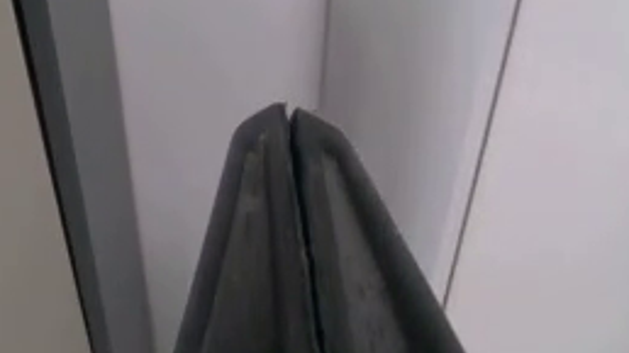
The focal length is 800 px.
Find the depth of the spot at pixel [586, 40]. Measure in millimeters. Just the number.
370
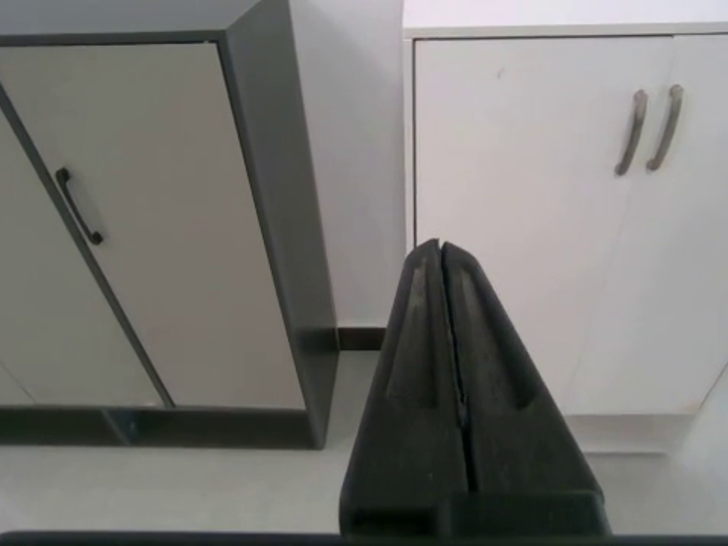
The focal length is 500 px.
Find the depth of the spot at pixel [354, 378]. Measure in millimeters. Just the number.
1245
